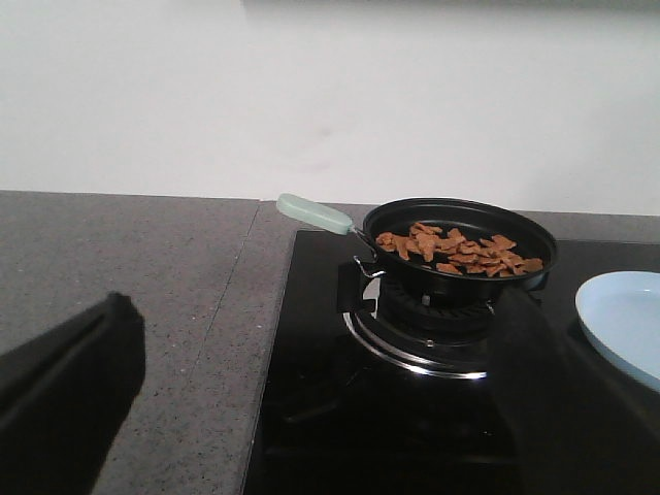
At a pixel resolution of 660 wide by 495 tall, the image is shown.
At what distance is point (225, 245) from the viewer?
0.596 meters

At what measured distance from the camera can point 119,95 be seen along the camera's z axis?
25.99 inches

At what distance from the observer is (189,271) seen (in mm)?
541

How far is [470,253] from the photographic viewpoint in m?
0.425

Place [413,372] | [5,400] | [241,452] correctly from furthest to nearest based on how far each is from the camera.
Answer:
[413,372], [241,452], [5,400]

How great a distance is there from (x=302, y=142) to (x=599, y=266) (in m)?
0.393

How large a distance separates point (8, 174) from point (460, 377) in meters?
0.664

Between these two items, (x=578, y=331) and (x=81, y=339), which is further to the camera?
(x=578, y=331)

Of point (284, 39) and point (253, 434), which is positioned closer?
point (253, 434)

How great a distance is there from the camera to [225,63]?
0.640 meters

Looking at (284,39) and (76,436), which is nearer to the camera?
(76,436)

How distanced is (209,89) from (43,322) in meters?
0.344

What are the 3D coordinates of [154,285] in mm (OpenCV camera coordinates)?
(-179, 61, 516)

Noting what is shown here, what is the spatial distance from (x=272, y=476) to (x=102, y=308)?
0.270 metres

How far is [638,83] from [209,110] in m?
0.550

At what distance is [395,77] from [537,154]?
0.731 ft

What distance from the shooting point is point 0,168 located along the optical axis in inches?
27.94

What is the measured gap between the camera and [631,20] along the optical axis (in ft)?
2.013

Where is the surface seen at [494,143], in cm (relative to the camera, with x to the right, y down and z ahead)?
(22.1, -10.9, 68.4)

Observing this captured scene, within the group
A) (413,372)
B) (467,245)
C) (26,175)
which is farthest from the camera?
(26,175)

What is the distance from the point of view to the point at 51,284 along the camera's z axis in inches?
20.16

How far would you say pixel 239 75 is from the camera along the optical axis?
25.48 inches

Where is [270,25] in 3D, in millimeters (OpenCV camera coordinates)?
(-73, -243, 619)
